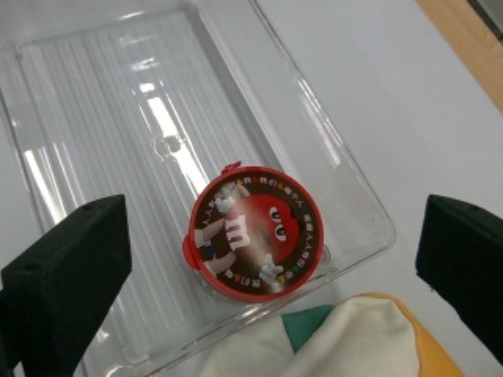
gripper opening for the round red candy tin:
6.2 cm.
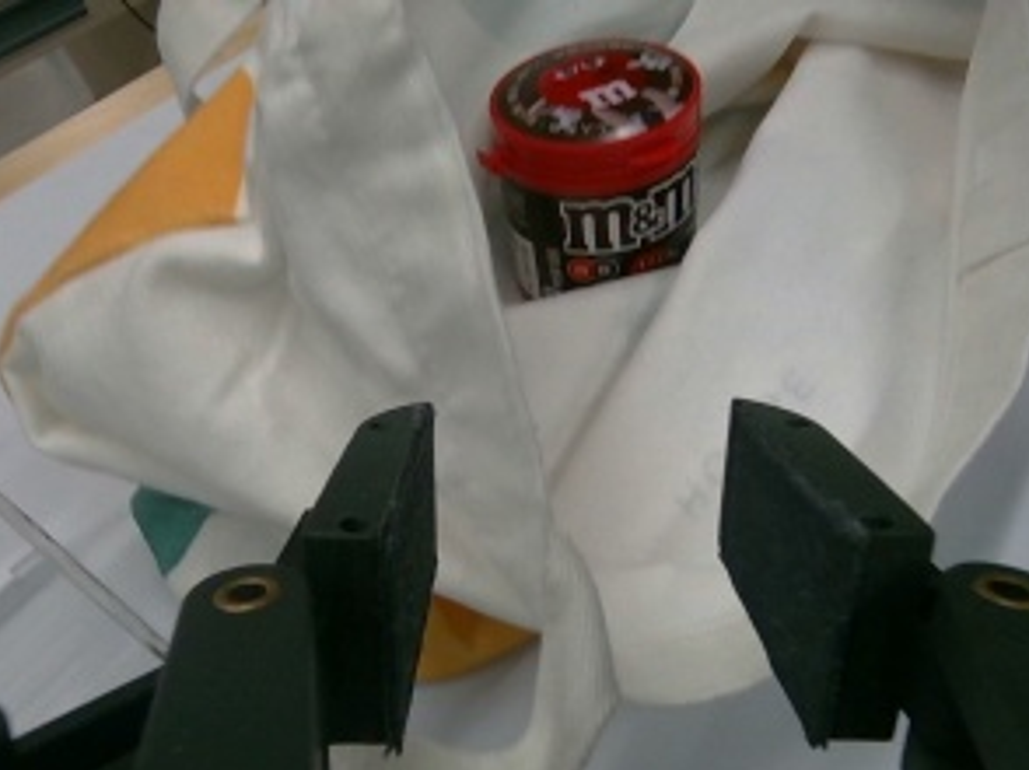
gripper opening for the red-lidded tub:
5.8 cm.
